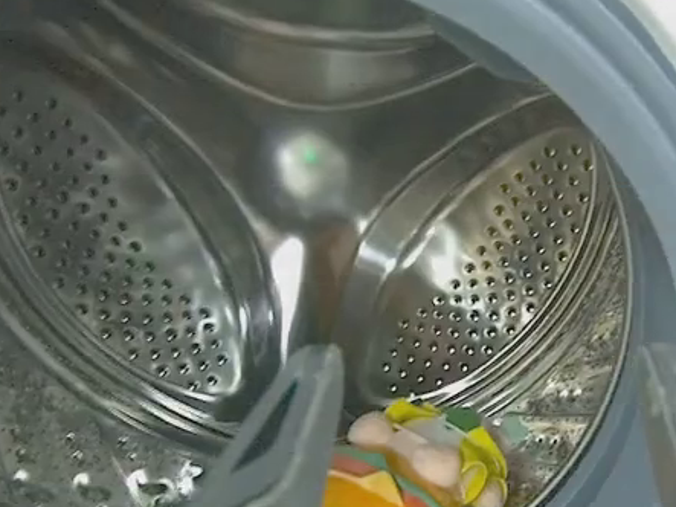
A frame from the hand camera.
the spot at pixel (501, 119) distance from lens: 23.2 in
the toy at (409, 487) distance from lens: 19.7 in
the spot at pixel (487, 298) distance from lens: 25.7 in
